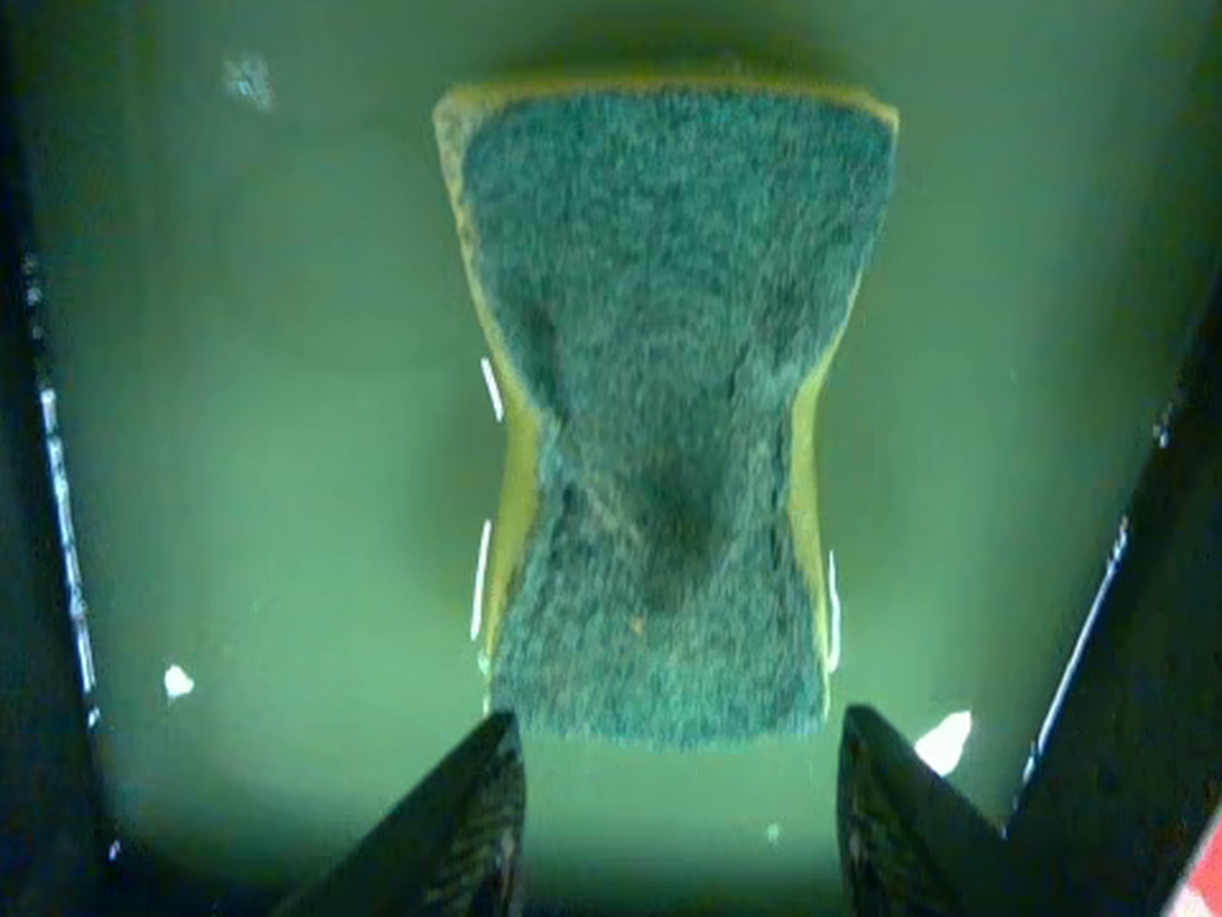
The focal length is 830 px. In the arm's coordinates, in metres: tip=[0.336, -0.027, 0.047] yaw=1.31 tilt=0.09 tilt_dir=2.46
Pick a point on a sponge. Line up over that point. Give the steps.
Sponge: pixel (670, 199)
Where the gripper would land: (675, 640)
Offset right in the image: about -0.001 m
Offset up in the image: about 0.060 m
Image right, in the arm's axes = (cos(yaw), sin(yaw)) = (cos(1.31), sin(1.31)) = (0.258, 0.966)
Image up, in the arm's axes = (-sin(yaw), cos(yaw)) = (-0.966, 0.258)
Move = offset right * image right + offset up * image up = -0.001 * (0.258, 0.966) + 0.060 * (-0.966, 0.258) = (-0.058, 0.015) m
New position = tip + move = (0.336, -0.027) + (-0.058, 0.015) = (0.278, -0.012) m
Distance to move = sqrt((-0.058)^2 + 0.015^2) = 0.060 m
Already lined up (within 0.02 m)? 0.060 >= 0.02, so no
